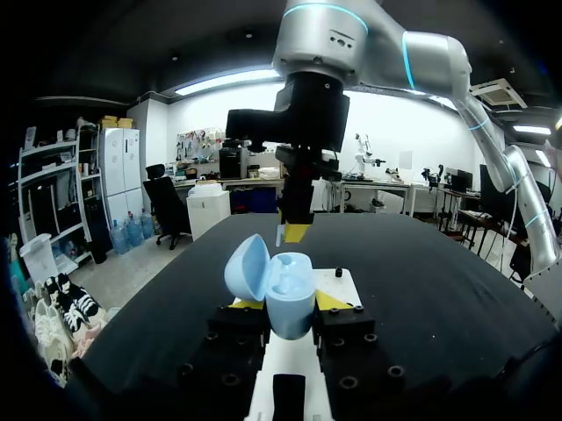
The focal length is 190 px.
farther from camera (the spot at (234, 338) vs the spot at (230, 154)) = spot at (230, 154)
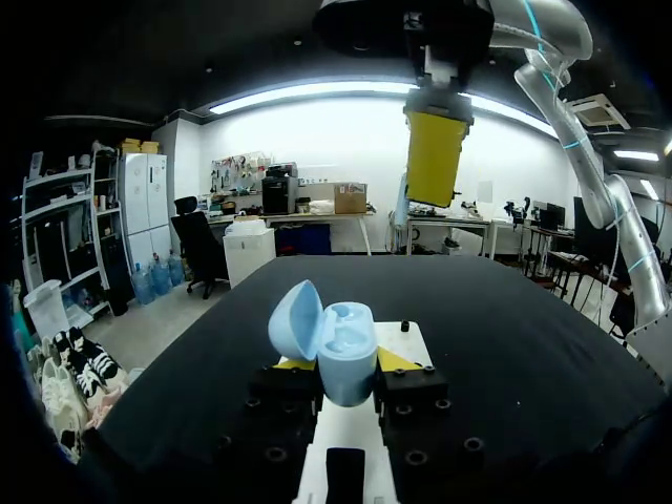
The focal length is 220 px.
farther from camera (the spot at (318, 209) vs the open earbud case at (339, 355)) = spot at (318, 209)
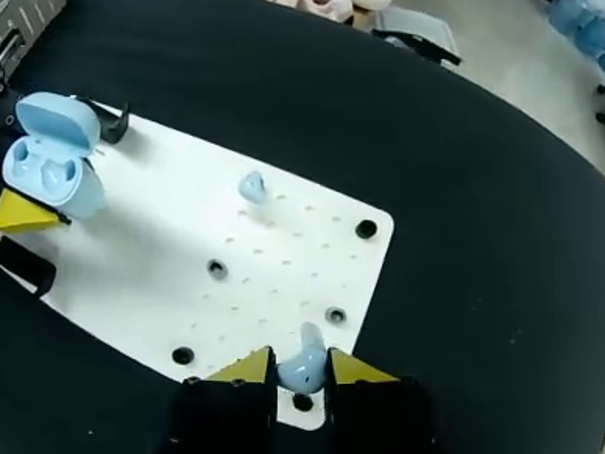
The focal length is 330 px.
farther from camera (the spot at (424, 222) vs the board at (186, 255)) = spot at (424, 222)
